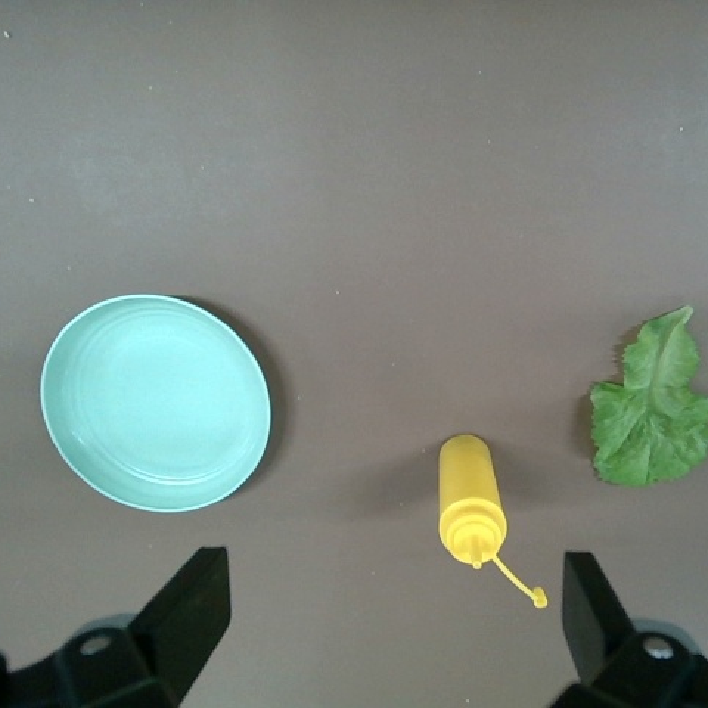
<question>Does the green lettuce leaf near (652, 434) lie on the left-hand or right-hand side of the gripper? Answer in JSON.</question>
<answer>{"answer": "right"}</answer>
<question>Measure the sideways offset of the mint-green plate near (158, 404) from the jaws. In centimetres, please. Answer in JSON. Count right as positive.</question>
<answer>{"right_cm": -23.9}</answer>
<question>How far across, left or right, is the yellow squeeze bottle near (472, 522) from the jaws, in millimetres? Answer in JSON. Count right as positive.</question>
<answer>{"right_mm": 36}</answer>
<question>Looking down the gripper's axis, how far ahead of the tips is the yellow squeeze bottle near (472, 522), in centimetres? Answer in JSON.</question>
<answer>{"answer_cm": 20.8}</answer>
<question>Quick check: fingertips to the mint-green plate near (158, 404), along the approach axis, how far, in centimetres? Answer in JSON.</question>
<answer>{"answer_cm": 35.1}</answer>
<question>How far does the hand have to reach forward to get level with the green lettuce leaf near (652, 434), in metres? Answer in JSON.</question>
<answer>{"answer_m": 0.347}</answer>
